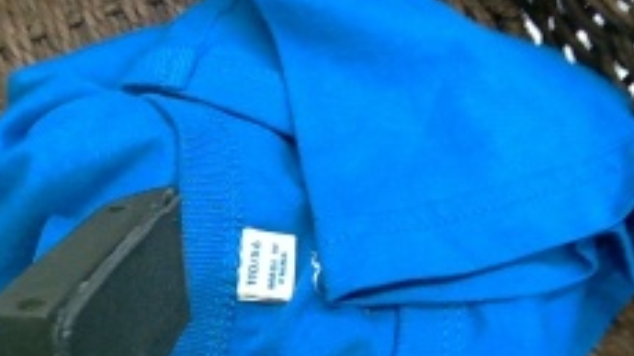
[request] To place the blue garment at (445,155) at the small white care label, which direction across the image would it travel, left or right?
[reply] left
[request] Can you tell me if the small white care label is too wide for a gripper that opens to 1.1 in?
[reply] no
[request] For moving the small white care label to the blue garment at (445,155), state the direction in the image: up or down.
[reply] up
